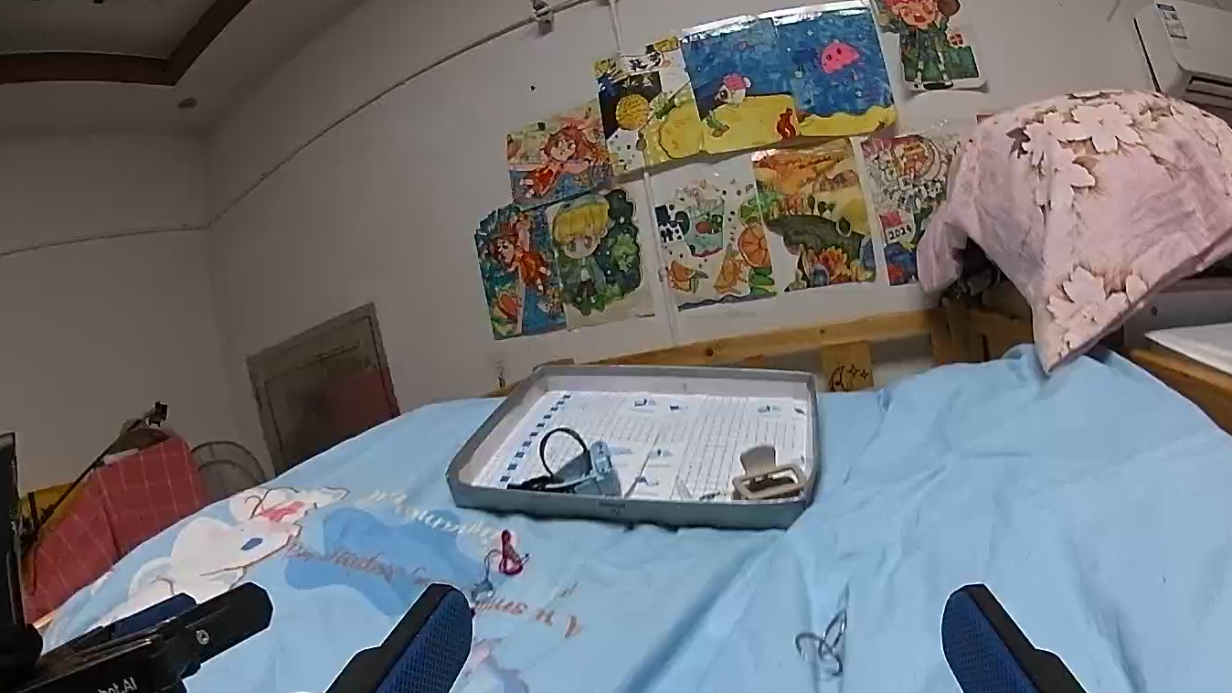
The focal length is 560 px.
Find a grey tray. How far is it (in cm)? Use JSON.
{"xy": [653, 379], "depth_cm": 69.4}
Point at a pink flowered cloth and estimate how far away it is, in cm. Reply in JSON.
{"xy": [1096, 198], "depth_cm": 48.2}
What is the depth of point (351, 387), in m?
1.77
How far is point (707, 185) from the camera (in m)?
1.33
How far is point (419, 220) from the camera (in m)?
1.53
